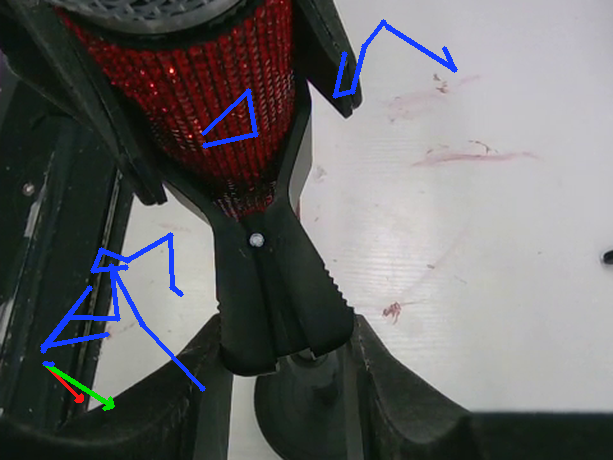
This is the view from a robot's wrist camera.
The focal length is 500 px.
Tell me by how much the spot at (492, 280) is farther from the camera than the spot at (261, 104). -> 29 cm
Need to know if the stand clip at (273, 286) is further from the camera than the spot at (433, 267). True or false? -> false
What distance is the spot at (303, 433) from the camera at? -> 35 cm
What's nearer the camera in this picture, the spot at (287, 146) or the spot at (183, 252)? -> the spot at (287, 146)
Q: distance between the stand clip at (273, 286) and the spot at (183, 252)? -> 33 cm
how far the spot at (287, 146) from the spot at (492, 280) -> 32 cm
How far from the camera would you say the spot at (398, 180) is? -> 45 cm
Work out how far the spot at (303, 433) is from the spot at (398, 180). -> 23 cm
